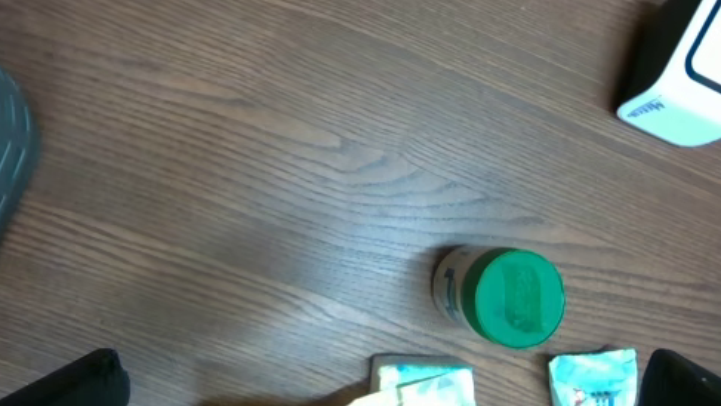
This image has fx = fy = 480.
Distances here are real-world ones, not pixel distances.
Q1. How far would I have to move to get from the spot at pixel (655,39) to the spot at pixel (108,242) in a straight line? No need to be exact. Answer in a sentence.
A1. It comes to 47 centimeters.

Q2. Say which is nearer to the lens: the spot at pixel (684,138) or the spot at pixel (108,242). Tell me briefly.
A2. The spot at pixel (108,242).

Q3. Tell me the distance from the camera to the spot at pixel (631,142). No need to be exact. Tell me briefly.
A3. Roughly 43 centimeters.

Q4. What distance is there between the spot at pixel (631,142) and the spot at pixel (684,138)? No need to be exact. Tell me briefly.
A4. Somewhere around 4 centimeters.

Q5. Depth of the spot at pixel (202,104) from the viewer? No need to be exact. Tell me briefly.
A5. 37 centimeters, roughly.

